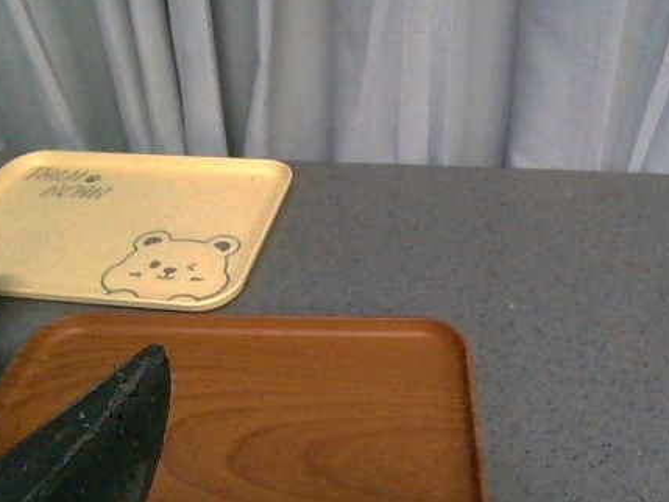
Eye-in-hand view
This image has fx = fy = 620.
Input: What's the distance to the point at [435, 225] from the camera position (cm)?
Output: From the lens, the point at [435, 225] is about 56.7cm away.
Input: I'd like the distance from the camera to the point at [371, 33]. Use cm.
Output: The distance from the camera to the point at [371, 33] is 56.9cm.
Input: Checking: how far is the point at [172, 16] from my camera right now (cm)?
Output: The point at [172, 16] appears at a camera distance of 60.3cm.
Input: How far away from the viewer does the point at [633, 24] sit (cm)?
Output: The camera sees the point at [633, 24] at a depth of 52.5cm.
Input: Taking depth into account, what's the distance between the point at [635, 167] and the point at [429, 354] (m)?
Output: Measured in 3D, the distance from the point at [635, 167] to the point at [429, 354] is 0.345m.
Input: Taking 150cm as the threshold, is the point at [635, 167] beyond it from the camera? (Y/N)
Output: N
